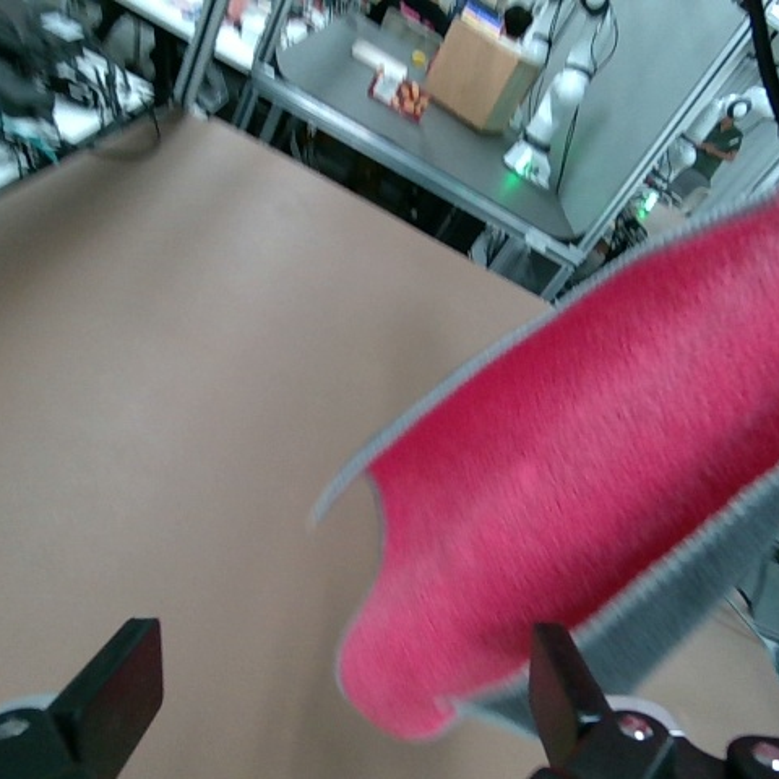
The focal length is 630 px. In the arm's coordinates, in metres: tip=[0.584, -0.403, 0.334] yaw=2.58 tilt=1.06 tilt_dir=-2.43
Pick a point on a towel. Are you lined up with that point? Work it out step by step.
Towel: at (601, 471)
Where the gripper would land, going straight down: below the picture
Error right in the picture ≈ 0.072 m
Error up in the picture ≈ 0.057 m
Picture right, in the arm's axes = (cos(yaw), sin(yaw)) = (cos(2.58), sin(2.58)) = (-0.846, 0.533)
Picture up, in the arm's axes = (-sin(yaw), cos(yaw)) = (-0.533, -0.846)
Move = error right · picture right + error up · picture up = 0.072 · (-0.846, 0.533) + 0.057 · (-0.533, -0.846) = (-0.091, -0.010) m
Target = tip + move = (0.584, -0.403) + (-0.091, -0.010) = (0.493, -0.413) m
Distance to move = √((-0.091)² + (-0.010)²) = 0.092 m
Lined up (within 0.02 m)? 0.092 ≥ 0.02, so no
